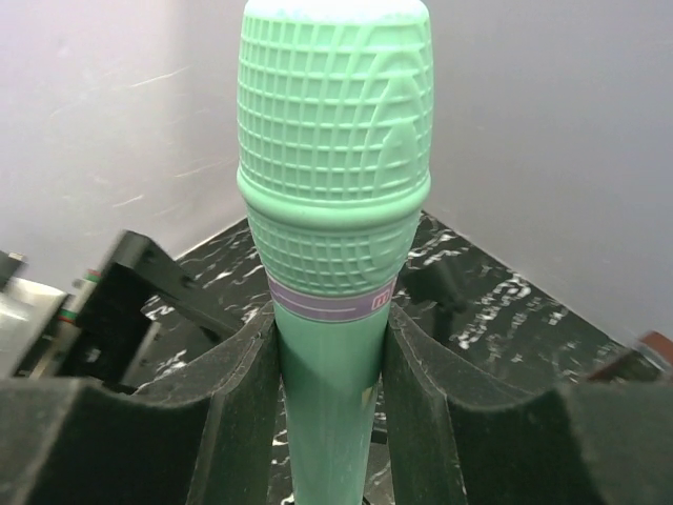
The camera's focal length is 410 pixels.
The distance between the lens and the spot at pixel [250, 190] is 3in.
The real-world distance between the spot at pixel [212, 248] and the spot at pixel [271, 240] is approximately 33in.
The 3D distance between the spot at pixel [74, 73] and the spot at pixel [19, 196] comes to 9in.
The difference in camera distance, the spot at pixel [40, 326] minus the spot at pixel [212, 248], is -27in.
